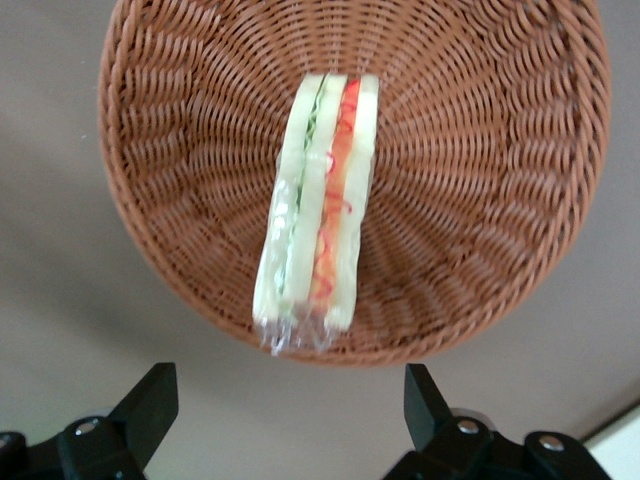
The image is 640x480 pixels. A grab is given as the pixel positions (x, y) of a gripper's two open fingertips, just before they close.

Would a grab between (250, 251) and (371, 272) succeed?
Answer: Yes

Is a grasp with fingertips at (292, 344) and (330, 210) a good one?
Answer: No

